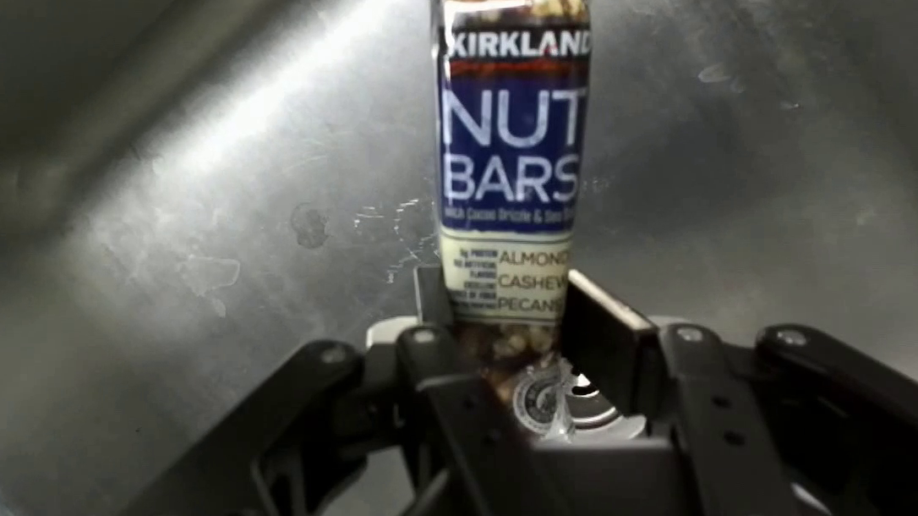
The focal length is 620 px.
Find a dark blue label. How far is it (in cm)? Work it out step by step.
Location: (515, 94)
Edges: (508, 231), (515, 36)
Size in pixels = sqrt((515 - 508)**2 + (231 - 36)**2) = 195 px
True size ~ 4.1 cm
Distance from the camera = focal length * true size / size in pixels = 620 * 4.1 / 195 = 13.0 cm
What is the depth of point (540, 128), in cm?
12.6
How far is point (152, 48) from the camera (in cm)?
28.2
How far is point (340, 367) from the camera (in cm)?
11.7
